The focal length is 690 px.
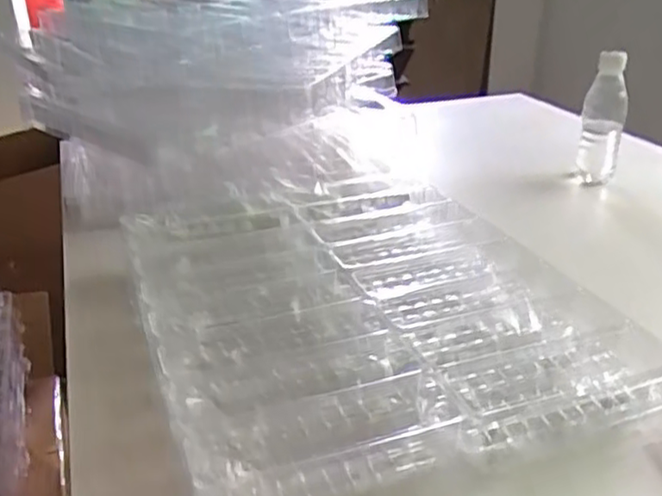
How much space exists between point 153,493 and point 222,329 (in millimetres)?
146

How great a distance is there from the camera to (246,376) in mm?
496

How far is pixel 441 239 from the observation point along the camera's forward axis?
652mm

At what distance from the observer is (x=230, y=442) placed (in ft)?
1.436

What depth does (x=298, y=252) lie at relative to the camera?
2.065 ft

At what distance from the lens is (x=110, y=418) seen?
1.709 ft

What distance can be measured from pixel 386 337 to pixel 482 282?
5.30 inches

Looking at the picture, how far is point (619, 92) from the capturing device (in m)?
0.872

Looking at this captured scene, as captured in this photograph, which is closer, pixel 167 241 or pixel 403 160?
pixel 167 241

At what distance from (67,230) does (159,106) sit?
0.178m

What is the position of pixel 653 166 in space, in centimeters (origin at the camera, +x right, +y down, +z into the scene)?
(42.1, -10.6, 89.6)

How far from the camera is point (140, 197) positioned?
2.642ft

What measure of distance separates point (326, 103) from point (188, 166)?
0.196 metres

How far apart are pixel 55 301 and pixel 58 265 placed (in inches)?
3.65

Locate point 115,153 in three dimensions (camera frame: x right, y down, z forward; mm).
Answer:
(-251, -110, 798)

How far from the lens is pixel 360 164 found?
86.7cm

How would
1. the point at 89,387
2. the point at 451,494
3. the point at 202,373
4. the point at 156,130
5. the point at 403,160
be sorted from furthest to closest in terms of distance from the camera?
the point at 403,160 > the point at 156,130 > the point at 89,387 > the point at 202,373 > the point at 451,494

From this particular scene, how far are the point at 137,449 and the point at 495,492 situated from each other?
0.248m

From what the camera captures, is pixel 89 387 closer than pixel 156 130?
Yes

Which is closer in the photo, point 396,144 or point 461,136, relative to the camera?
point 396,144

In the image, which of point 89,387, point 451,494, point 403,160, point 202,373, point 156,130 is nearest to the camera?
point 451,494

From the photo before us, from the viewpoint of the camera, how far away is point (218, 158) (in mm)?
873

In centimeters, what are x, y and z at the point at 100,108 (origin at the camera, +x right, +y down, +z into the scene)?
(-27.2, -16.5, 80.9)
